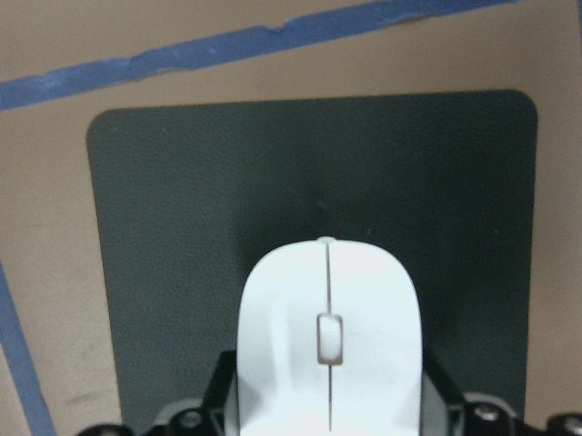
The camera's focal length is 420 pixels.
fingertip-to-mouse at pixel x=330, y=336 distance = 36 millimeters
